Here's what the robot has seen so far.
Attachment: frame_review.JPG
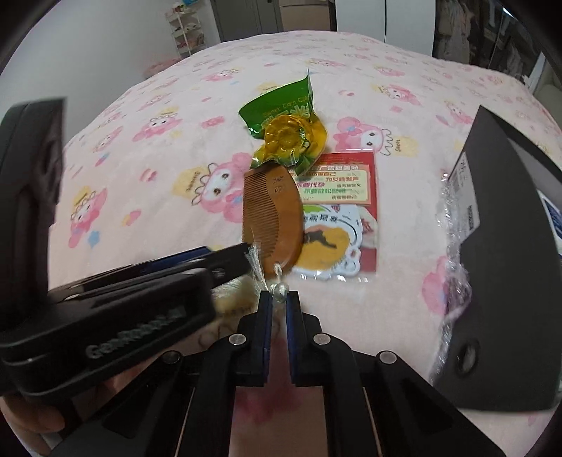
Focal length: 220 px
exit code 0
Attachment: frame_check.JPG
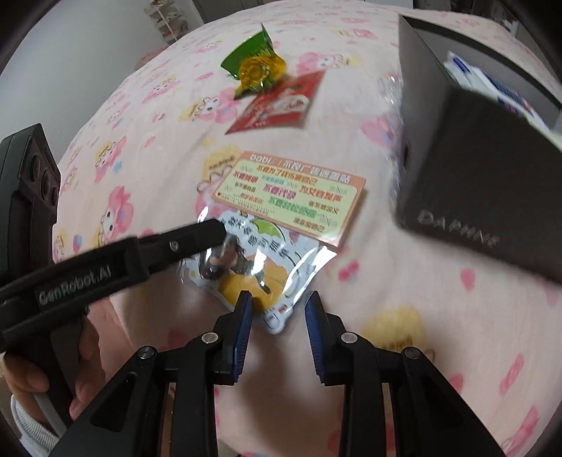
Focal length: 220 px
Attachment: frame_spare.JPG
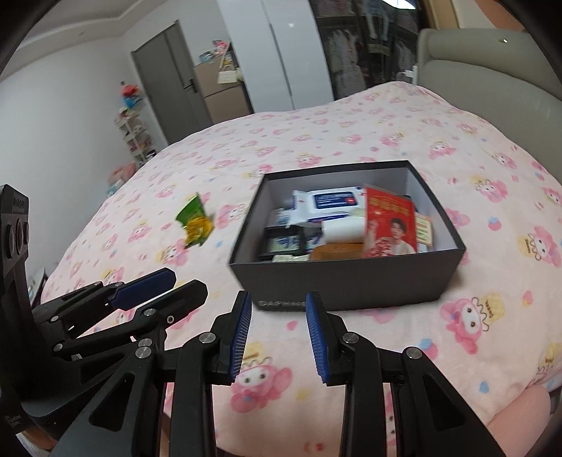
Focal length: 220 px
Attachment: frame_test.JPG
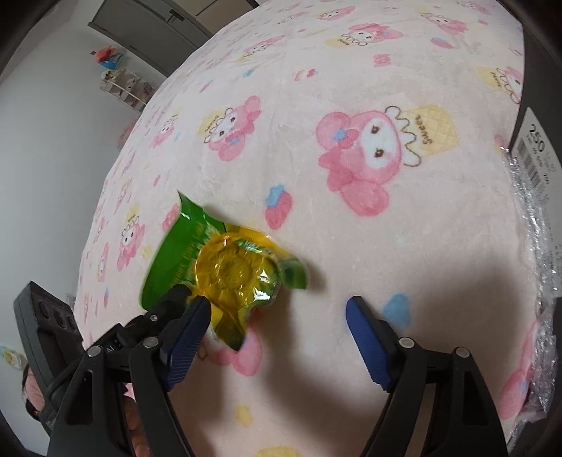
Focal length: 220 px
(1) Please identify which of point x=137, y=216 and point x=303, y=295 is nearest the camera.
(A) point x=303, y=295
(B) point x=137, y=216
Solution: (A) point x=303, y=295
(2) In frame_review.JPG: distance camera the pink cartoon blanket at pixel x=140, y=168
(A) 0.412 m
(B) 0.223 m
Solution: (B) 0.223 m
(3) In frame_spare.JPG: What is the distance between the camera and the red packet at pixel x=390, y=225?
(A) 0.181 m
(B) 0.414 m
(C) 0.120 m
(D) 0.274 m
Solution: (D) 0.274 m
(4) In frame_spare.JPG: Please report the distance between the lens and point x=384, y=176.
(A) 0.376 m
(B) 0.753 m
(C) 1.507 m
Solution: (A) 0.376 m
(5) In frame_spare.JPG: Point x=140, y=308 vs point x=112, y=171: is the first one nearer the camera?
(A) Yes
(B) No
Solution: (A) Yes
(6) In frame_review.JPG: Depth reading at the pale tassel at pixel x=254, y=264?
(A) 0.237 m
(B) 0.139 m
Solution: (B) 0.139 m
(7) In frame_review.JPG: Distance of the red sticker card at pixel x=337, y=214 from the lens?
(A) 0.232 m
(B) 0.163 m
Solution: (B) 0.163 m
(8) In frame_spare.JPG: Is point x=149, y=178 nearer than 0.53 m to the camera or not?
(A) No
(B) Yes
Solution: (A) No
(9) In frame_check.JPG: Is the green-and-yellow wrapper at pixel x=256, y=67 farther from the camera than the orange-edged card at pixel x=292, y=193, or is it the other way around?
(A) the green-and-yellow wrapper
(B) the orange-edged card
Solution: (A) the green-and-yellow wrapper
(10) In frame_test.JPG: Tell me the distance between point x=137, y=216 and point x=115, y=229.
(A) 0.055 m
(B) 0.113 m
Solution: (B) 0.113 m
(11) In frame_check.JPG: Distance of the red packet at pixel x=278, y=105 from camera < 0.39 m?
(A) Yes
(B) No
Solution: (A) Yes
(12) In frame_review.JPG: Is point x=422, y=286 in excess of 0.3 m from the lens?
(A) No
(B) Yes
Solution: (A) No
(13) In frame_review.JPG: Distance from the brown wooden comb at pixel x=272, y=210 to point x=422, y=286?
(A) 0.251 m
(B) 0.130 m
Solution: (B) 0.130 m
